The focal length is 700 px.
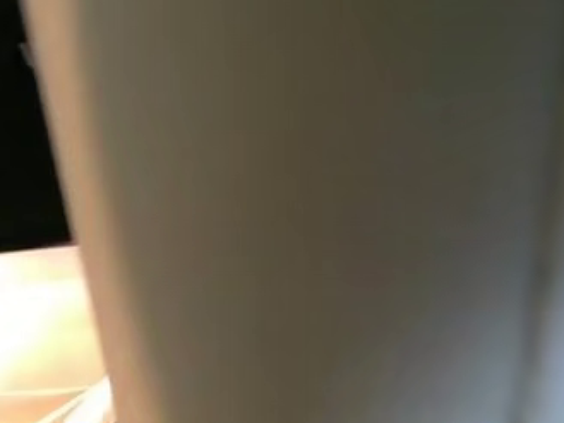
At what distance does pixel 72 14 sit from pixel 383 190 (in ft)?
0.084

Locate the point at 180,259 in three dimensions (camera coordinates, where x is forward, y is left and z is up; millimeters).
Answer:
(52, 8, -4)

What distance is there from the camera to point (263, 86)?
46 mm

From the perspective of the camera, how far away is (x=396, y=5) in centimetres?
4.3

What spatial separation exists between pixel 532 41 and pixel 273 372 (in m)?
0.029

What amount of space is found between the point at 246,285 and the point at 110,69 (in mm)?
18

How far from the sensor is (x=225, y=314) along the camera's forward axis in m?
0.052

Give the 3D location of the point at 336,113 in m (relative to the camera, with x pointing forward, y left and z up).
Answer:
(0.046, -0.004, 0.006)

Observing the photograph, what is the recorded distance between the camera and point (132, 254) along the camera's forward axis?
0.180 ft

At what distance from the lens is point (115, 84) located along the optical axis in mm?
51

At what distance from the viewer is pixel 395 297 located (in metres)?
0.048

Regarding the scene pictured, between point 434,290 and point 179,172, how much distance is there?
0.78 inches

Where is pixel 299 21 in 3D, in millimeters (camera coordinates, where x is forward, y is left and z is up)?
(45, -1, 12)

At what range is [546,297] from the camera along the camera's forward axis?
0.047 metres

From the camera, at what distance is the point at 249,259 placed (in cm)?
5.0

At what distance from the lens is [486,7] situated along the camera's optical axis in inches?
1.65
